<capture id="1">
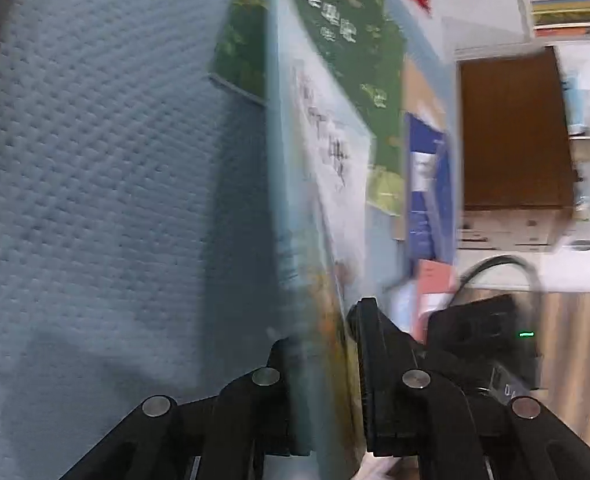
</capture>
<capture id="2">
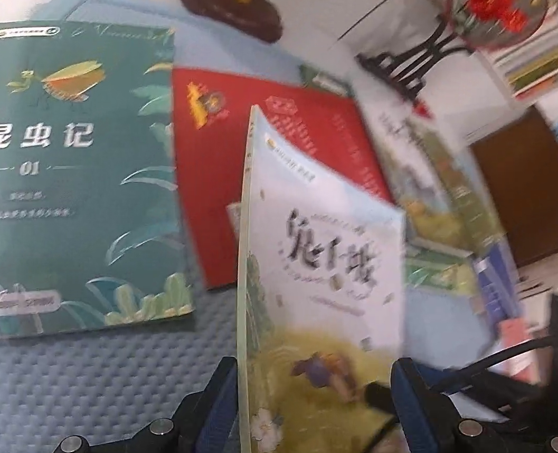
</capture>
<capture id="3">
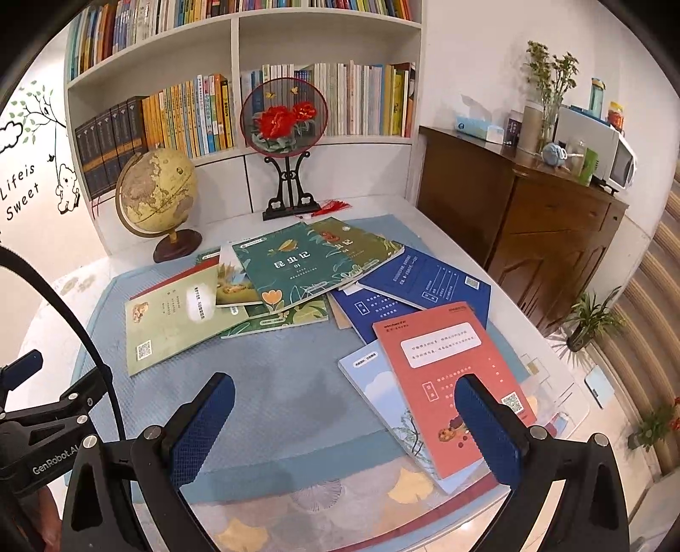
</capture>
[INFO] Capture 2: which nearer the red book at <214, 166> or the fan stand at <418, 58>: the red book
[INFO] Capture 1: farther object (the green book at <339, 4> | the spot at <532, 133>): the spot at <532, 133>
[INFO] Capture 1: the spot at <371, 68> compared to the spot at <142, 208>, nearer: the spot at <142, 208>
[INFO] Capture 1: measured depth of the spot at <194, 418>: 7.4 centimeters
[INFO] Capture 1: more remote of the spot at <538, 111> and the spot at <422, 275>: the spot at <538, 111>
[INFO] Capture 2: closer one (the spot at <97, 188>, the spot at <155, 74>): the spot at <97, 188>
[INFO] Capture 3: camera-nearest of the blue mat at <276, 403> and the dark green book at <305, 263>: the blue mat
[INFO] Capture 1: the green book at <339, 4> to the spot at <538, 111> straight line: 57.0 centimeters
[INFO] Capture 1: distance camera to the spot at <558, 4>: 45.2 centimeters
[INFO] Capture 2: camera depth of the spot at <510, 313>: 40.0 centimeters
